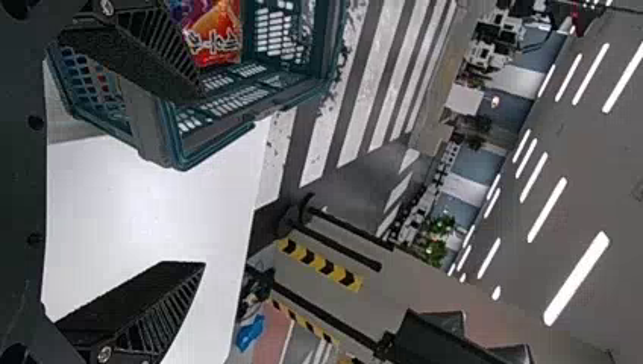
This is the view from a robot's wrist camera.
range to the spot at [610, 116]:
4.74 m.
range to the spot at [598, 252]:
3.37 m.
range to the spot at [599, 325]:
2.85 m.
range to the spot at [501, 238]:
8.03 m.
